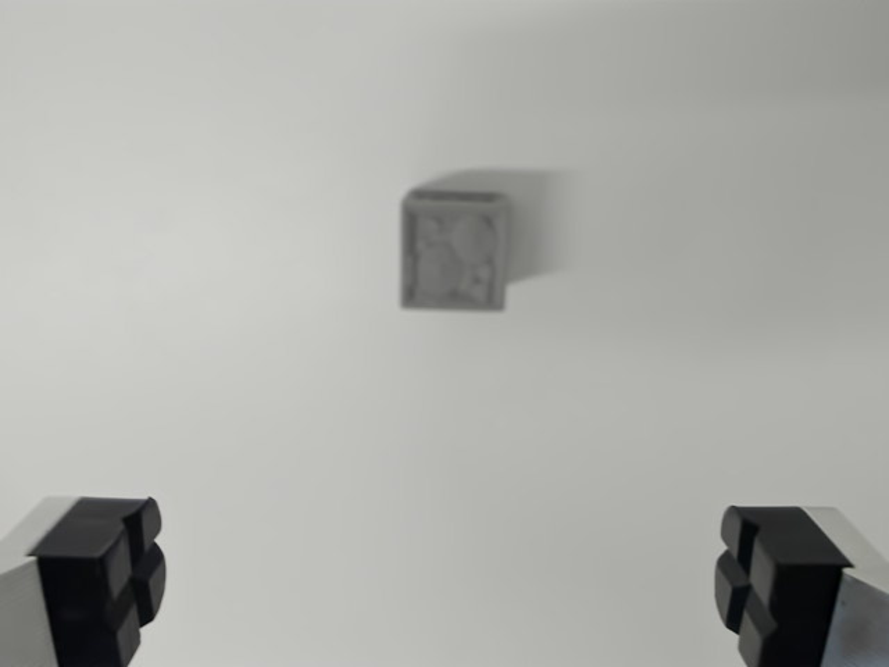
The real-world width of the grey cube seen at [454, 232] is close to 52 millimeters.
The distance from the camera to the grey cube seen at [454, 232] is 347 millimeters.
